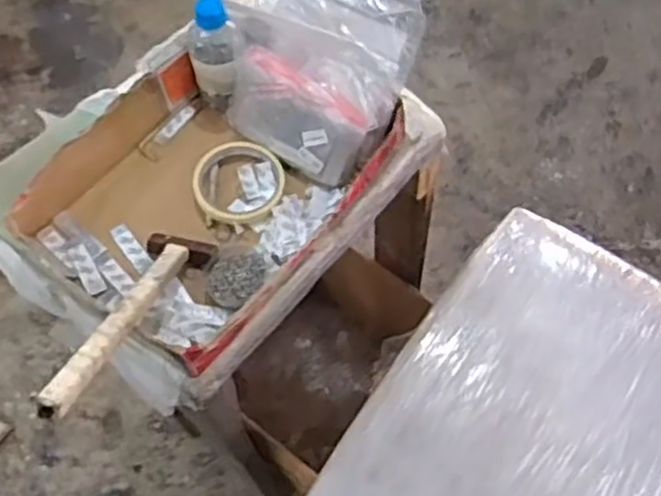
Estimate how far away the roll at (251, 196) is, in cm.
75.3
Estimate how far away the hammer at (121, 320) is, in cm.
61.2
